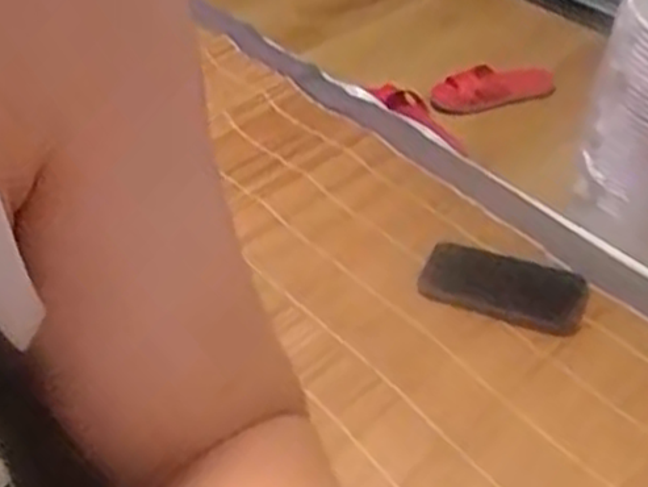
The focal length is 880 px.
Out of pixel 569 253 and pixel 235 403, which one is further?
pixel 569 253

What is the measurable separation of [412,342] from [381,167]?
9.98 inches

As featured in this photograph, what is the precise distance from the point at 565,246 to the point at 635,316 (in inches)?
4.40

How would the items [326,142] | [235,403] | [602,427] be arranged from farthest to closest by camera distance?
[326,142] → [602,427] → [235,403]

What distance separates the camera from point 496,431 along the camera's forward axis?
28.73 inches

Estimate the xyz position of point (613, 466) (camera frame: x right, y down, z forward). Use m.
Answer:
(0.226, 0.174, 0.691)

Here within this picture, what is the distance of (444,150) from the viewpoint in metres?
1.01

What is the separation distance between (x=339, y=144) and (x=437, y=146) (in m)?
0.11

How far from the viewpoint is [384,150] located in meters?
0.99

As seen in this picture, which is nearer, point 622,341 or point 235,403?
point 235,403

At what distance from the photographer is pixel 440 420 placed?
74.2cm

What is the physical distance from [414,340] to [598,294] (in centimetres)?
17.7

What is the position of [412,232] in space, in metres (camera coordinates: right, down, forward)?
(0.091, -0.012, 0.915)

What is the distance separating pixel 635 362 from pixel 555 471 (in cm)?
13.3

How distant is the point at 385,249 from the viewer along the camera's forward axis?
90.2 centimetres

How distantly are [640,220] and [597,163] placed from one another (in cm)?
8.0

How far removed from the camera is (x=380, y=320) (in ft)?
2.70

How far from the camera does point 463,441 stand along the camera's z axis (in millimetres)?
727

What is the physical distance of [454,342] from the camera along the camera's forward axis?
0.81 m

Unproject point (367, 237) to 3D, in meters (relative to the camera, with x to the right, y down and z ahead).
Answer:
(0.045, -0.006, 0.913)

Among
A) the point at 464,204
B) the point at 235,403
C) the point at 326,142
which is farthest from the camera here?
the point at 326,142

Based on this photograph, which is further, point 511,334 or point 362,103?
point 362,103

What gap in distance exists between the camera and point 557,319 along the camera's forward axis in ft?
2.63
